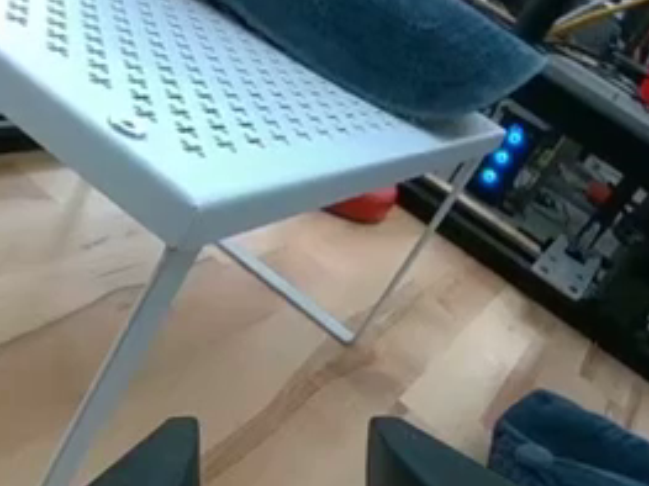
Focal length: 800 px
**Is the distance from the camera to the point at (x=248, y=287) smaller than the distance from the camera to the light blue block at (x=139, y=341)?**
no light blue block in this image

**Find a rack. Give the pixel, then the depth in mm.**
(x=35, y=6), 217 mm

